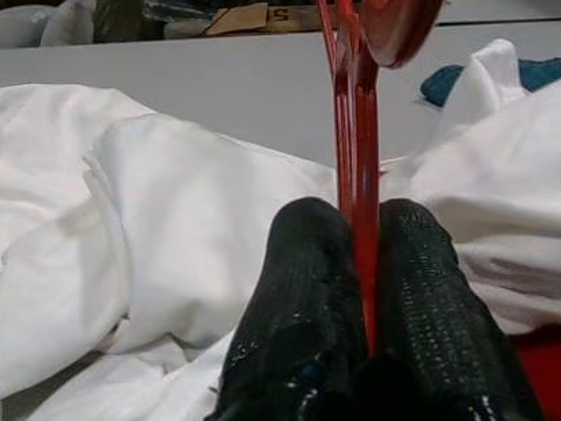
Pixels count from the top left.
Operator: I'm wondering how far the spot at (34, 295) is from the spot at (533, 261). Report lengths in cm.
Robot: 17.3 centimeters
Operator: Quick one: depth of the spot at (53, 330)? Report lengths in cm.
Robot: 20.4 centimeters
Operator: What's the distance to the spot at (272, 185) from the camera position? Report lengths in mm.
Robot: 246 millimeters
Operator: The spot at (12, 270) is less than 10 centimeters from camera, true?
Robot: no
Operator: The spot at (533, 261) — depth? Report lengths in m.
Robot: 0.158 meters
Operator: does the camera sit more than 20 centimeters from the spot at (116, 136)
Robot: yes
